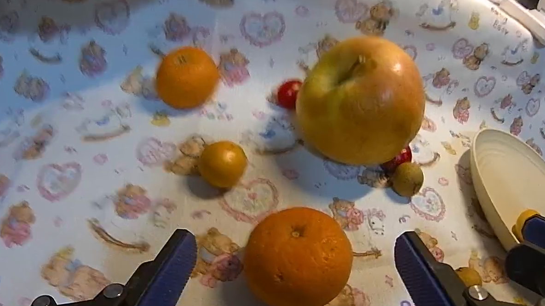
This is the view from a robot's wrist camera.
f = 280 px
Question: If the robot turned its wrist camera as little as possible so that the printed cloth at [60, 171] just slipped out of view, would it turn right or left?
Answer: right

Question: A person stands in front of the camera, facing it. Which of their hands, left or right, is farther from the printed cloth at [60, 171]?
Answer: left

